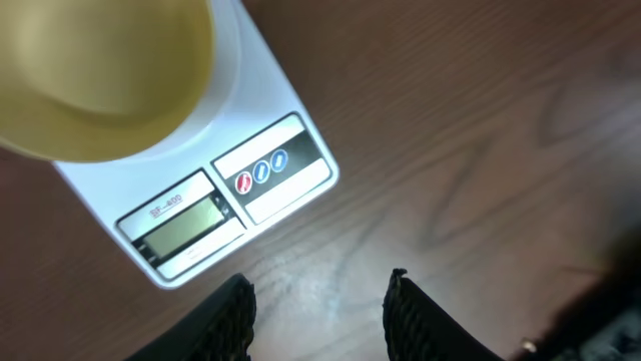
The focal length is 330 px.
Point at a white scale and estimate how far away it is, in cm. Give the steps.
Position in the image: (183, 200)
Edges: (91, 212), (289, 82)
Size in the image = sqrt((289 - 91)**2 + (212 - 82)**2) = 237 px
Actual size ~ 15.2 cm
Depth = focal length * actual size / size in the image = 330 * 15.2 / 237 = 21.2 cm
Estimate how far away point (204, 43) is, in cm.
16.8
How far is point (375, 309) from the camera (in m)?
0.28
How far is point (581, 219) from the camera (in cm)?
30.5
